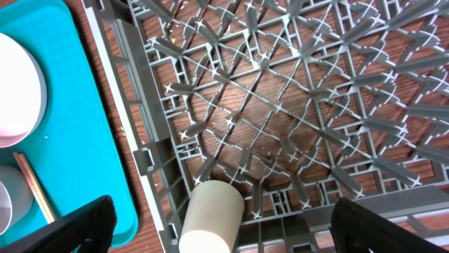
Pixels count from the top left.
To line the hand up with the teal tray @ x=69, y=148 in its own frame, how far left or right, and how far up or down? The in-plane displacement from the gripper axis to the teal tray @ x=69, y=148 amounts to 25.8 cm left and 12.0 cm down.
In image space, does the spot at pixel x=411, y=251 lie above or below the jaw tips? The spot at pixel x=411, y=251 appears below the jaw tips in the shot.
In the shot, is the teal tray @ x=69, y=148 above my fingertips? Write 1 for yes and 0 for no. 1.
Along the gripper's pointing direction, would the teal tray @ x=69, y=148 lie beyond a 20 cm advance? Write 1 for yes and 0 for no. 1
